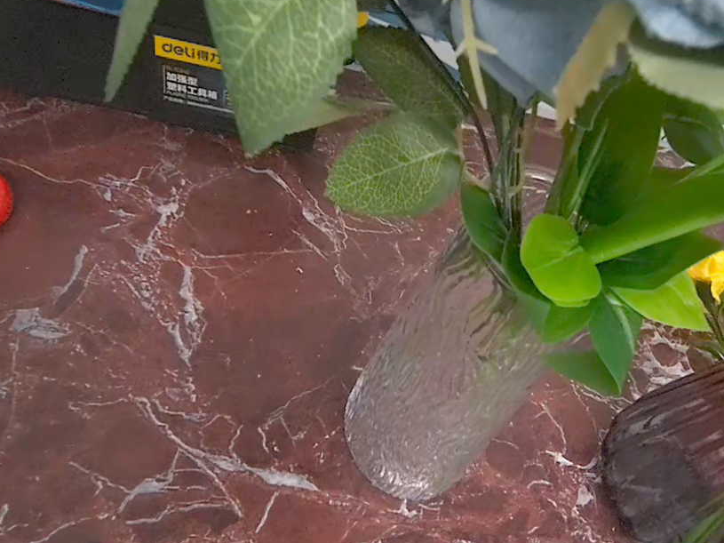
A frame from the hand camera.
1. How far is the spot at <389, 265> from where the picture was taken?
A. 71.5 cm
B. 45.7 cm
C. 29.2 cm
B.
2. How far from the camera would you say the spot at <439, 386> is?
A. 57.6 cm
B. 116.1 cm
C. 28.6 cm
C.
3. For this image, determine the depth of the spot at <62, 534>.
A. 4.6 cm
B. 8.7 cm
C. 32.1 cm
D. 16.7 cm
C.
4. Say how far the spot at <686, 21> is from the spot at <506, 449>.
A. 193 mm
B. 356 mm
B.
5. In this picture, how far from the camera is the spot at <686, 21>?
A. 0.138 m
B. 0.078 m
B.
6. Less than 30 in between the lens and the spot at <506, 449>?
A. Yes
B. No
A.
